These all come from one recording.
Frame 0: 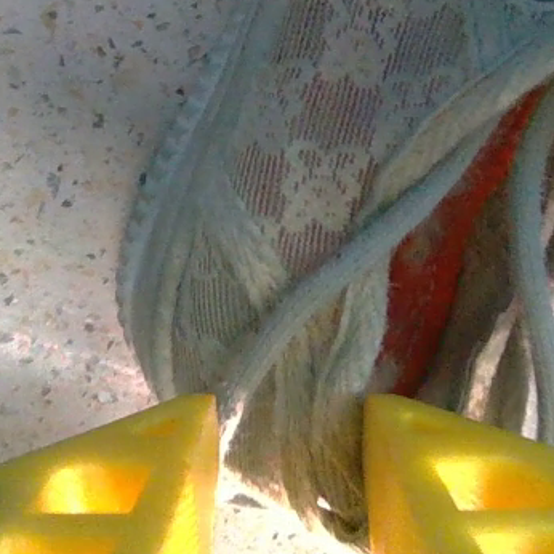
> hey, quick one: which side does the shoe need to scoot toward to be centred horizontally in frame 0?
left
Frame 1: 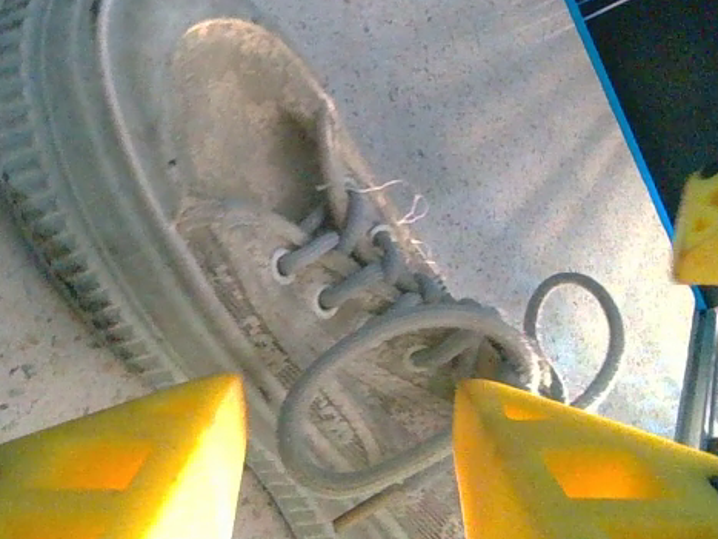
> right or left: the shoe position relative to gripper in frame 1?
left
